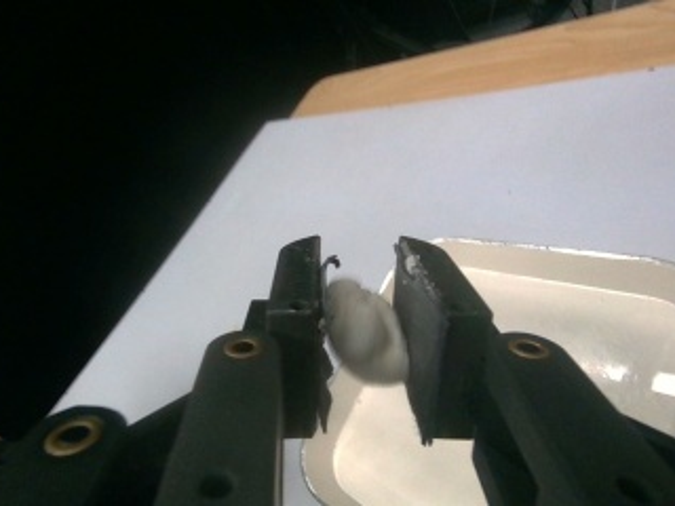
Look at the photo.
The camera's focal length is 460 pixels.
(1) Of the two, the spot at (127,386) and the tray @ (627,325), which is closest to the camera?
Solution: That's the tray @ (627,325).
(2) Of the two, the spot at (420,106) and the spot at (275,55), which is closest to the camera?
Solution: That's the spot at (420,106).
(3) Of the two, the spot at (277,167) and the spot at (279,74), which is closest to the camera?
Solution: That's the spot at (277,167).
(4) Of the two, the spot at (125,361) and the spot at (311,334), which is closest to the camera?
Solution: That's the spot at (311,334).
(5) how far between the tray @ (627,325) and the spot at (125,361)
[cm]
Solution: I'd say 39.9 centimetres.
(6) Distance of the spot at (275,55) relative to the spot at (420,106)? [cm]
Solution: That's roughly 88.4 centimetres.
